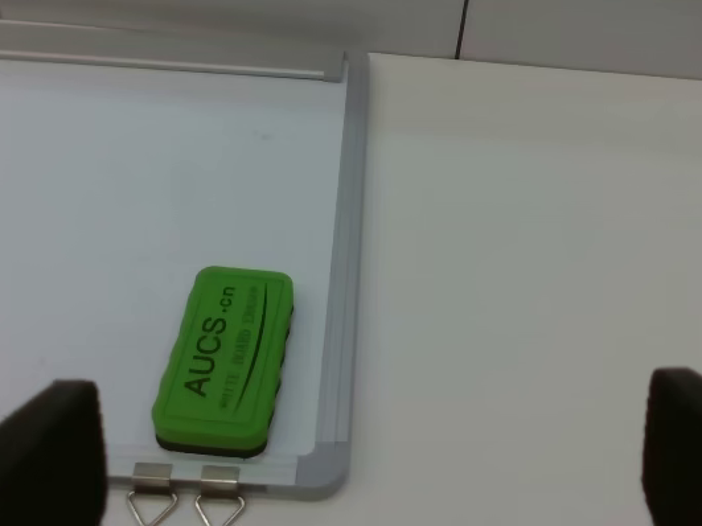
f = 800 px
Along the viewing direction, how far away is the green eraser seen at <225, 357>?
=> 0.425 meters
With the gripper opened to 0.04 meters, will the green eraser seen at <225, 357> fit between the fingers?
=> No
